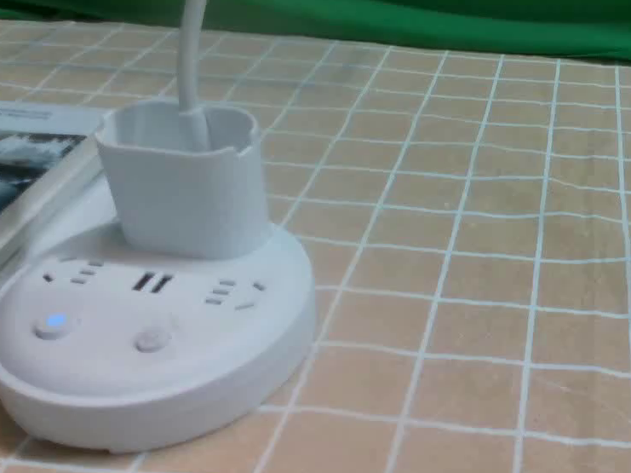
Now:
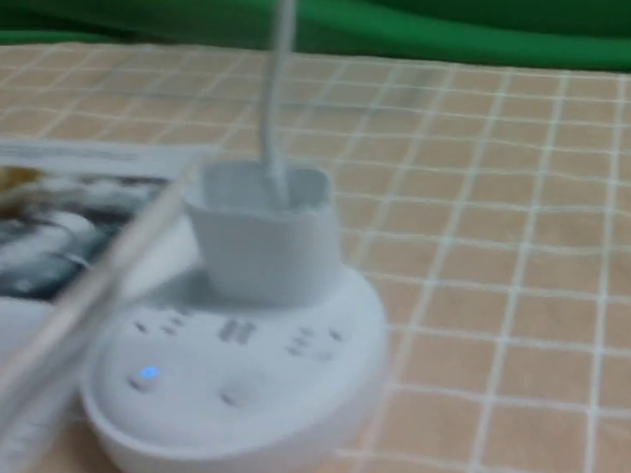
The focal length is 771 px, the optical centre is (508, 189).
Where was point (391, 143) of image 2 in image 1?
[323, 116]
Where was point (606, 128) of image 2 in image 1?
[542, 105]
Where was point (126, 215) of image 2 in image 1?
[37, 169]
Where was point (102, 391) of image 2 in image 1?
[2, 339]
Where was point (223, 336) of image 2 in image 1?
[137, 286]
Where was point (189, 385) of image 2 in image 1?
[97, 334]
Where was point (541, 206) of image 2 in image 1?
[476, 175]
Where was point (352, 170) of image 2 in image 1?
[281, 139]
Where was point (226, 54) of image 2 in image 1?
[152, 31]
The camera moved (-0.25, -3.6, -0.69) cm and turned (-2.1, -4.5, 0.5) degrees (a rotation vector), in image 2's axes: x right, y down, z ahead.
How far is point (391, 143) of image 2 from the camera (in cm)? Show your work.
Same point in image 1: (323, 116)
Lens distortion: small
Corrected for the turn = (323, 116) rotated by (2.1, 4.5, -0.5) degrees = (385, 90)
Parallax in y = 90 - 143 = -53 px
Pixels from centre = 90 - 189 = -99 px
Depth = (focal length * move down - pixels from centre * move ahead) / parallax = (771 * (-3.6) - (-99) * (-0.69)) / (-53) = (-2775.6 - 68.31) / (-53) = -2843.91 / (-53) = 53.7 cm
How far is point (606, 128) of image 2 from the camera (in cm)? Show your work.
Same point in image 1: (542, 105)
Lens distortion: small
Corrected for the turn = (542, 105) rotated by (2.1, 4.5, -0.5) degrees = (602, 75)
Parallax in y = 75 - 128 = -53 px
Pixels from centre = 75 - 189 = -114 px
Depth = (focal length * move down - pixels from centre * move ahead) / parallax = (771 * (-3.6) - (-114) * (-0.69)) / (-53) = (-2775.6 - 78.66) / (-53) = -2854.26 / (-53) = 53.9 cm
